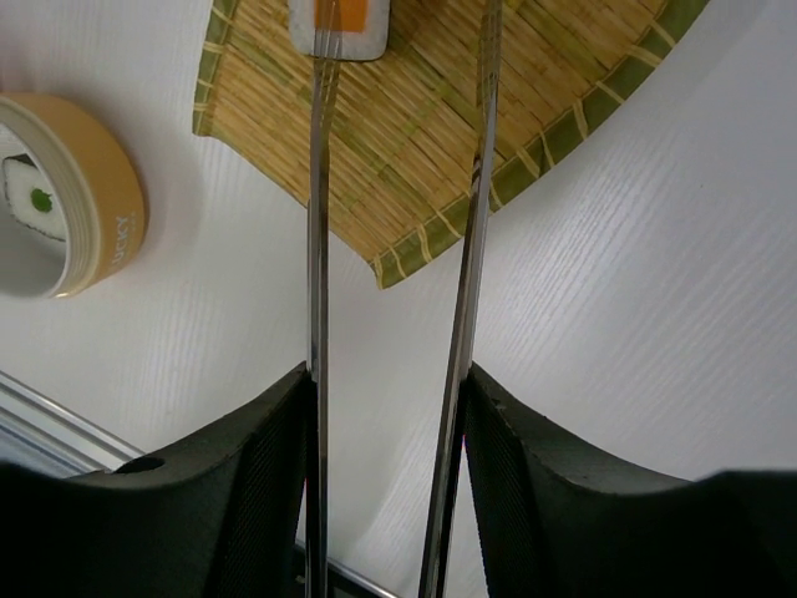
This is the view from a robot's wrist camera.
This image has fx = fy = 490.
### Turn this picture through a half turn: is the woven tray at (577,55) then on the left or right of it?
Left.

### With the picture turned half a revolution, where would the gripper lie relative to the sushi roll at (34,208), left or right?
Left.

